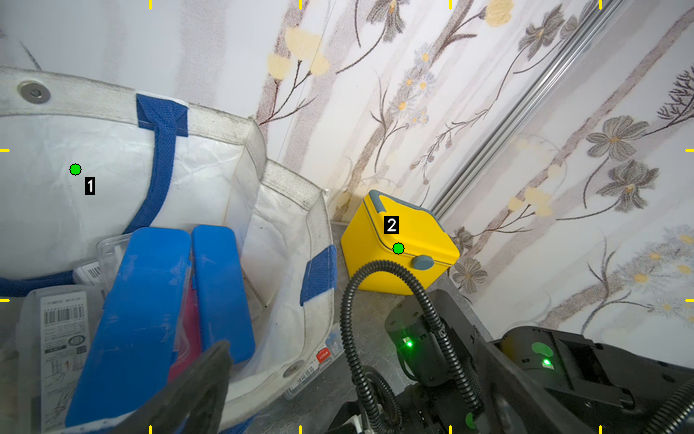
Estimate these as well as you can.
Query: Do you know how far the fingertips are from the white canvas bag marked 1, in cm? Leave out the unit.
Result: 28.6
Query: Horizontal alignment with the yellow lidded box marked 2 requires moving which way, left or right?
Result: right
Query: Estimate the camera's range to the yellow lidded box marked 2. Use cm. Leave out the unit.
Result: 44.1
